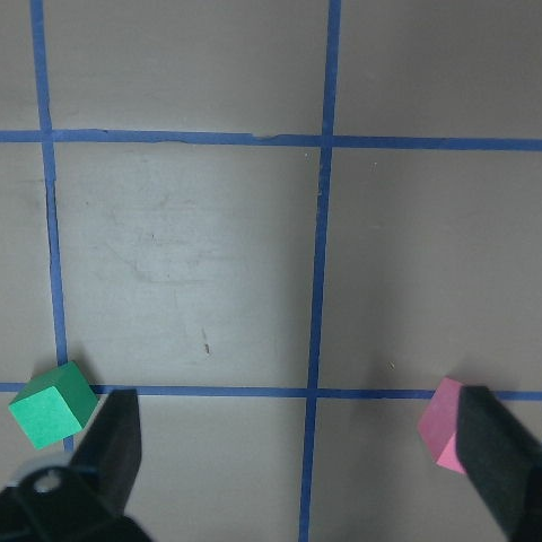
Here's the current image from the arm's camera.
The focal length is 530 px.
If I tell a helper to swap the green cube at pixel (52, 404) with the pink cube at pixel (444, 424), in which direction would they carry the pink cube at pixel (444, 424) across the image, right or left?
left
If an object sitting exactly at the photo's centre swapped places with the pink cube at pixel (444, 424), which way would the pink cube at pixel (444, 424) move, right or left?
left
Suppose the picture is rotated 180 degrees. Which side of the gripper would the green cube at pixel (52, 404) then be on, right or left?
right
